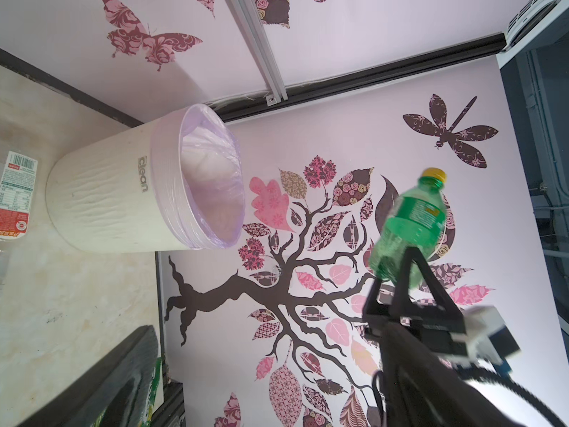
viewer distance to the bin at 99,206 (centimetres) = 37.6
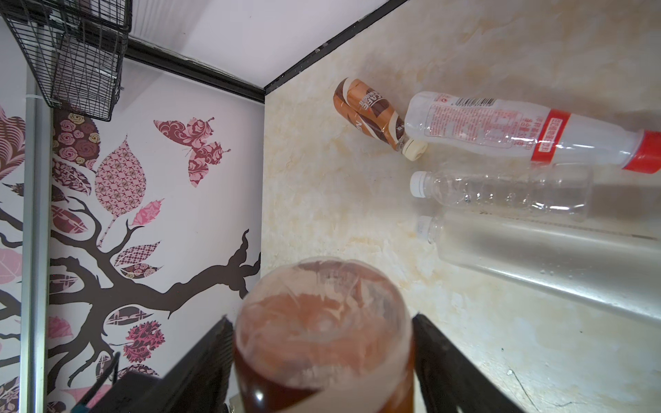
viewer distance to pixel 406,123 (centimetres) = 28.7
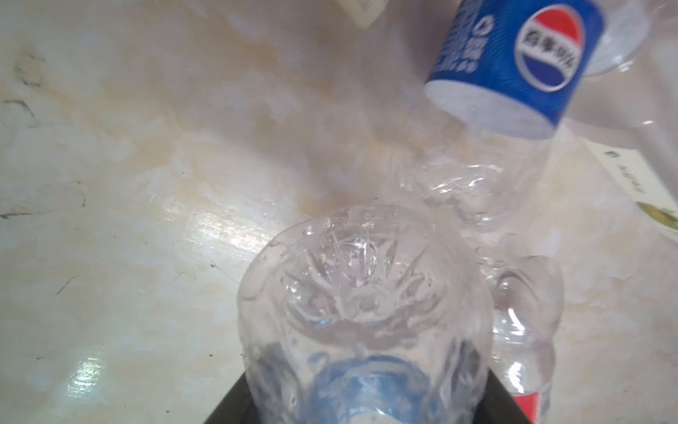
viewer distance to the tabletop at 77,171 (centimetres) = 14.2
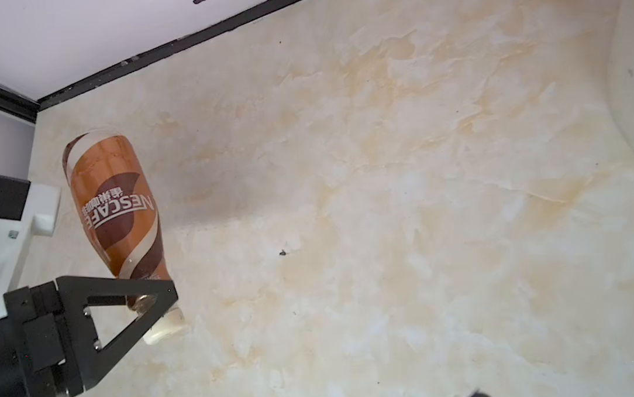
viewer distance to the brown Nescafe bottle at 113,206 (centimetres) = 28.5
